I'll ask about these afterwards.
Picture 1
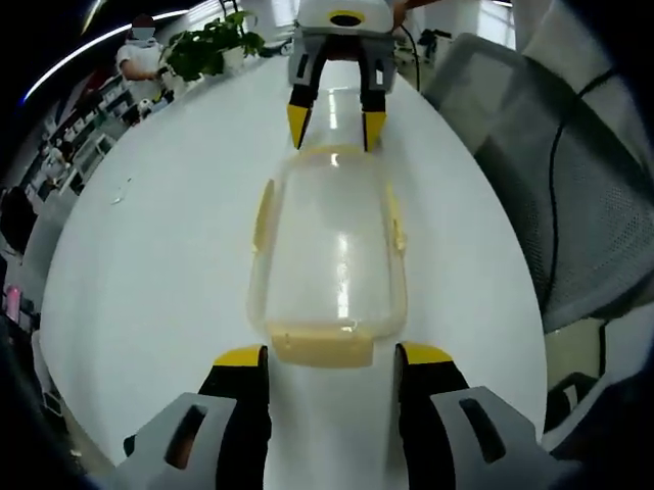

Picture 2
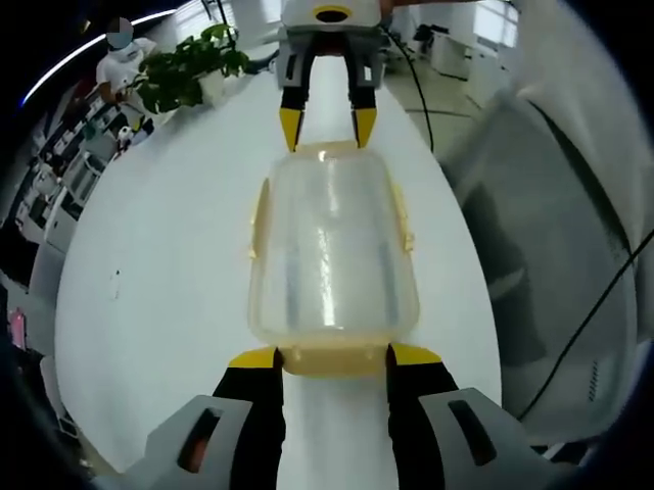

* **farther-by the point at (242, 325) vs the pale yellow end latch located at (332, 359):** 10.3 cm
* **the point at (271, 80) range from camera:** 53.4 cm
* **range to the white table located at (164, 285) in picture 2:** 23.9 cm
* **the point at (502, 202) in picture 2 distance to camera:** 22.4 cm
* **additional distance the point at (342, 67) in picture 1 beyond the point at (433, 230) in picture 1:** 25.5 cm
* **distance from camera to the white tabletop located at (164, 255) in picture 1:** 17.9 cm
